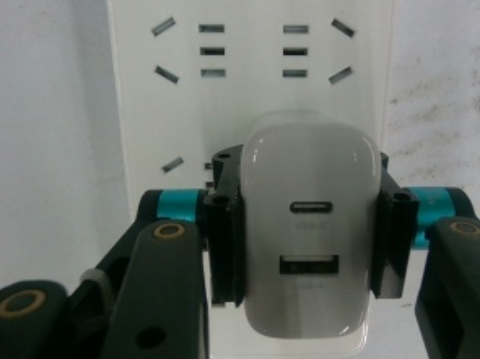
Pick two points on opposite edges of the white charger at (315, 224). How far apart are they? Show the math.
Real size ~ 3.0 cm
Edges: (246, 224), (373, 224)
Size in the image = 373 - 246 = 127 px
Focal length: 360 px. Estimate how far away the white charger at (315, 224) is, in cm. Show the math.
Distance = focal length * real size / size in the image = 360 * 3.0 / 127 = 8.5 cm
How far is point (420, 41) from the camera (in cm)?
13.5
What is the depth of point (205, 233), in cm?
8.1
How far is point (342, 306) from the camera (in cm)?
8.8
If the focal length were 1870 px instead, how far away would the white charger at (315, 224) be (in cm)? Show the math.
Distance = focal length * real size / size in the image = 1870 * 3.0 / 127 = 44.2 cm
